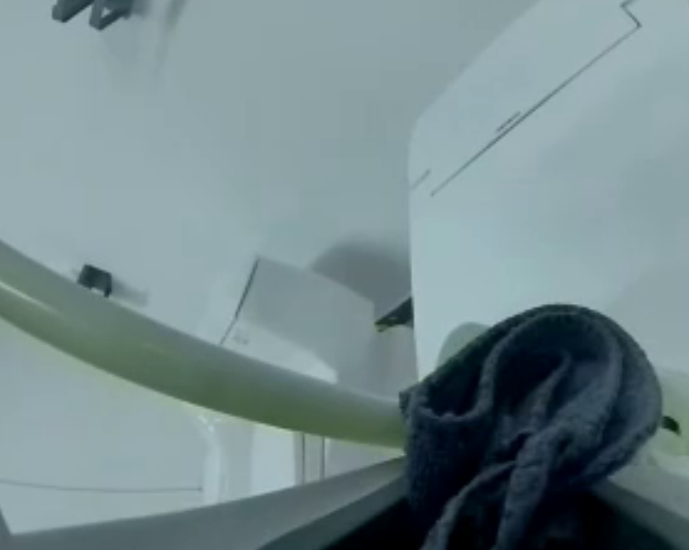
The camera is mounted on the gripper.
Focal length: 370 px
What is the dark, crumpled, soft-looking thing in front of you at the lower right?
A dark cloth

Compute the depth of the spot at pixel [415, 494] in camera coordinates. I need it in cm.
7.9

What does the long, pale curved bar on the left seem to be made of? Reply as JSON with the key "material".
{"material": "plastic"}

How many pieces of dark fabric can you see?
Just one

